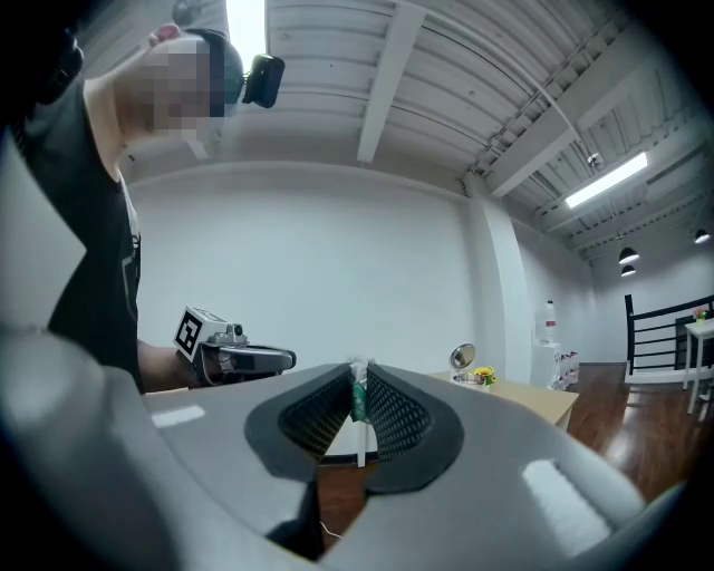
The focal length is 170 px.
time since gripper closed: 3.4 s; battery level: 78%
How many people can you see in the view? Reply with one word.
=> One
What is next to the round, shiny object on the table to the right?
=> A small bunch of yellow flowers is next to it.
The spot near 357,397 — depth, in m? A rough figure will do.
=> 0.1 m.
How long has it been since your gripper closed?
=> It has been 3.4 seconds since my gripper closed.
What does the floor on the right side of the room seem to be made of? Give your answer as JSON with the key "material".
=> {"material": "wood"}
